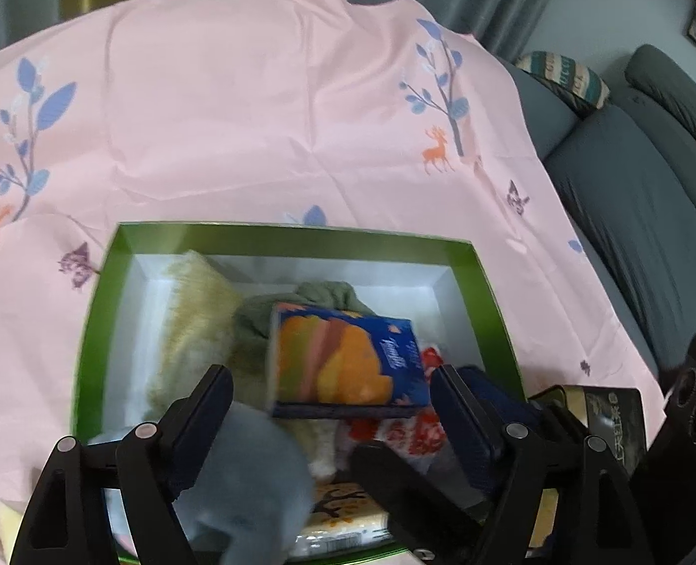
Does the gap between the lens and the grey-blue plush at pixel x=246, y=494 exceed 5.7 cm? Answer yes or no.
Yes
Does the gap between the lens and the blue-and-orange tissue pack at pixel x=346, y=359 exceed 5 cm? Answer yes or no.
Yes
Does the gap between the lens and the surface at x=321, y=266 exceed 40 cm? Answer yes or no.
No
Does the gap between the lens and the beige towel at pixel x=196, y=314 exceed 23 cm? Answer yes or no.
No
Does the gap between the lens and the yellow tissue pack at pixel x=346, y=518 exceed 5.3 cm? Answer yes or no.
Yes
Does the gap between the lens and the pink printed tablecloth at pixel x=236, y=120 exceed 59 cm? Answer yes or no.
No
